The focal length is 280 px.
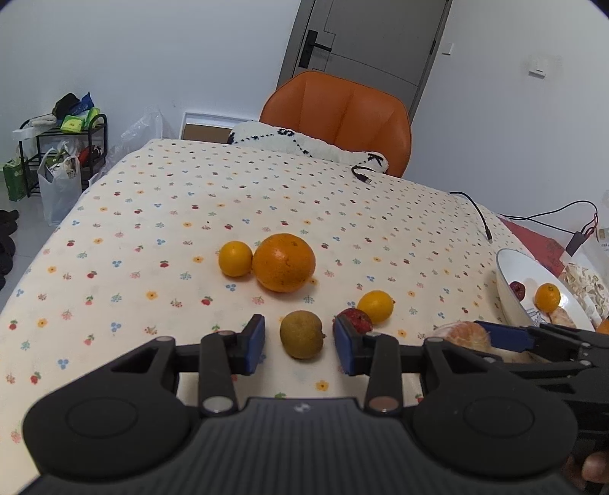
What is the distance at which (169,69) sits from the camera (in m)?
1.207

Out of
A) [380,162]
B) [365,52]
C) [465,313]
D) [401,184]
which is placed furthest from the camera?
[365,52]

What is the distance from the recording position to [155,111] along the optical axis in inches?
52.84

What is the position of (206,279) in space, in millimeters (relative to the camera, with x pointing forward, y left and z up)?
(192, 67, -18)

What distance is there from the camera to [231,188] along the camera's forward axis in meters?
0.308

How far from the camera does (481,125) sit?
106.6cm

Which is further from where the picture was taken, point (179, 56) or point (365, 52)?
point (365, 52)

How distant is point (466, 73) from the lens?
1.113 metres

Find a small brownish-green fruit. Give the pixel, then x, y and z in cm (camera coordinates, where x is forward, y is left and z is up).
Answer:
[302, 333], at (15.3, 0.0, -4.4)

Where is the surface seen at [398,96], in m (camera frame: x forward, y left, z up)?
(1.524, -0.618, 1.004)

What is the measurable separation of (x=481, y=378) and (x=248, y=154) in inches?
16.51

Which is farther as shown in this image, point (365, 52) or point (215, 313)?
point (365, 52)

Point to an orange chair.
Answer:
(343,114)

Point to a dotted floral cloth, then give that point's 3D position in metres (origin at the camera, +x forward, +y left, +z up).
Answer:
(171, 229), at (0.225, 0.111, 0.022)

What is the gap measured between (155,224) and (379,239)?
0.227 m

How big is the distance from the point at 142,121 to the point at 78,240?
4.398 ft

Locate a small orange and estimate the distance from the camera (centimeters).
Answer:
(376, 305), 19.0 centimeters

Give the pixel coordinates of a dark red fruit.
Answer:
[358, 319]

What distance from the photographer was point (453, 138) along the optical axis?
126.2 centimetres

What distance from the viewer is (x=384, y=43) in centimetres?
128.7

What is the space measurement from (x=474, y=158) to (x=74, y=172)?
2010mm

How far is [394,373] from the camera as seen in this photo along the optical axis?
0.245 feet
